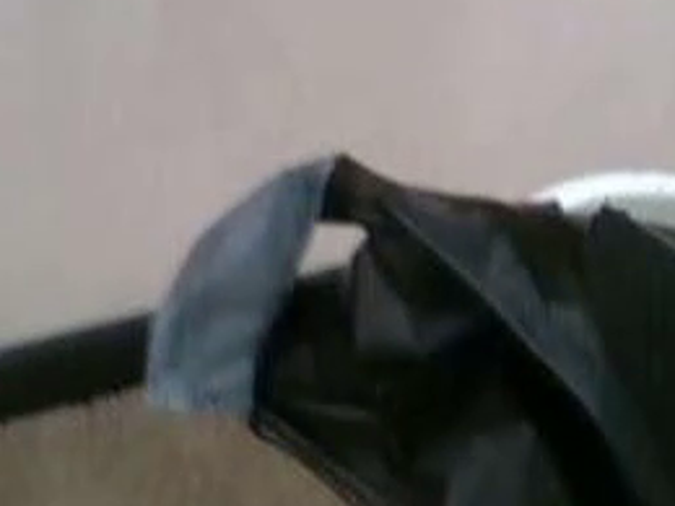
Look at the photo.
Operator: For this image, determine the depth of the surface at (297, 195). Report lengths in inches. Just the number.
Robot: 11.4
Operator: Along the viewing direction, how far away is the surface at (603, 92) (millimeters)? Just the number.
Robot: 734
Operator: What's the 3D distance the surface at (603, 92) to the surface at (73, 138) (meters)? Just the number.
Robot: 0.449
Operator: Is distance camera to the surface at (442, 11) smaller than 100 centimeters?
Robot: Yep.
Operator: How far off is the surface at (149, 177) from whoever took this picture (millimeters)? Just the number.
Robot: 527
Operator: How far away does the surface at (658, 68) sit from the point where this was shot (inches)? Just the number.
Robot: 29.6
